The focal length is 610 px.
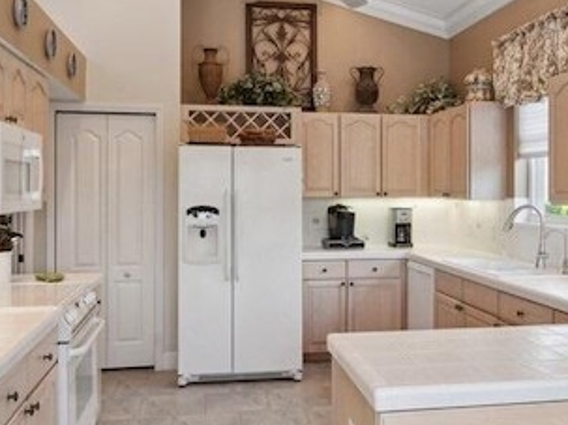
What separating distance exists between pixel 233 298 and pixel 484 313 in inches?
75.3

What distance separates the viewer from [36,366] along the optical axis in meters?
2.49

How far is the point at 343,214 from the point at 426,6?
6.80 ft

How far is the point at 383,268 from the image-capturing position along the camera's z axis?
5233 millimetres

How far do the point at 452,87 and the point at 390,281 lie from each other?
1.96 meters

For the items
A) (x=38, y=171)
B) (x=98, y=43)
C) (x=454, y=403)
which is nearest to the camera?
(x=454, y=403)

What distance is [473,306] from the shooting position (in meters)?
3.88

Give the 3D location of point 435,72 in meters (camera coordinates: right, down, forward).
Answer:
(1.51, -1.39, 5.87)

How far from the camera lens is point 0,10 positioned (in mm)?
3028

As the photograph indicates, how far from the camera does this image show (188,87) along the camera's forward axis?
5554 millimetres

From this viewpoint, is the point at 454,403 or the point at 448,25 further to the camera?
the point at 448,25

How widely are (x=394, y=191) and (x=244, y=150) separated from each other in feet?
5.22

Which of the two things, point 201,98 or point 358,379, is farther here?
point 201,98

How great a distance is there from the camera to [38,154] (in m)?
3.58

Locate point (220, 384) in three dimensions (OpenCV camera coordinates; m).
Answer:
(-0.47, 1.30, 4.77)

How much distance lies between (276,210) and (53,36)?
194cm

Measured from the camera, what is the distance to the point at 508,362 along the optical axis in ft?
5.90

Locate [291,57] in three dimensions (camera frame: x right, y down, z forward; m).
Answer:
(0.08, -1.46, 5.67)

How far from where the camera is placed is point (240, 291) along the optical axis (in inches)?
186

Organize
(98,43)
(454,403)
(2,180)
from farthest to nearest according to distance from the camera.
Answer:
(98,43) > (2,180) > (454,403)

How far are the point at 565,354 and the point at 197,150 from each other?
3.28 m

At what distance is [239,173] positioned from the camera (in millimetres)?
4662

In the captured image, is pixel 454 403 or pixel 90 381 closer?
pixel 454 403
